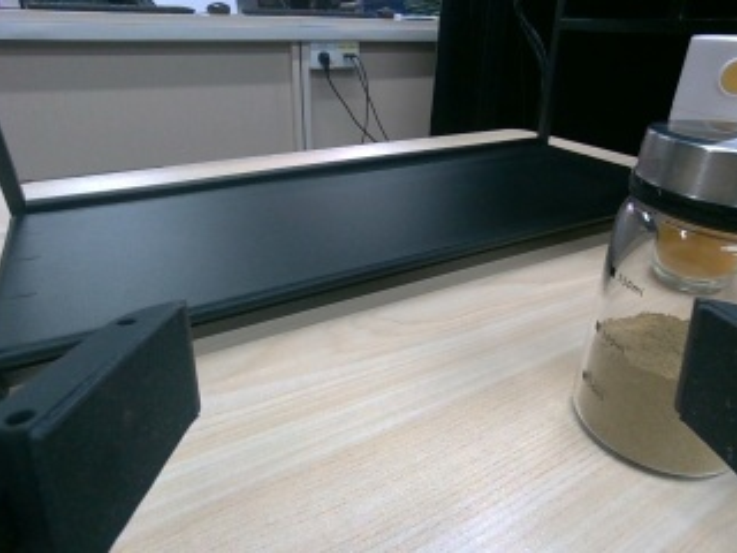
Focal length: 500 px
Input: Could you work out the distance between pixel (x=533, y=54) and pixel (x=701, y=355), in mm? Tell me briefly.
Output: Estimated: 1508 millimeters.
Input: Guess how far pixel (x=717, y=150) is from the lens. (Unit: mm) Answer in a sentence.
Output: It's 144 millimeters away.
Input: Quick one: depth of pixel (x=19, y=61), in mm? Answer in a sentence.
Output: The camera is 1286 millimeters from pixel (x=19, y=61).
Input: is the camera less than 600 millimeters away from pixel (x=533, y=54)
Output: No
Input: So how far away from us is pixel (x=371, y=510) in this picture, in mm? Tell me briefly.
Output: Looks like 172 millimeters.
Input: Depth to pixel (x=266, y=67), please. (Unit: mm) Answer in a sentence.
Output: I'd say 1552 millimeters.
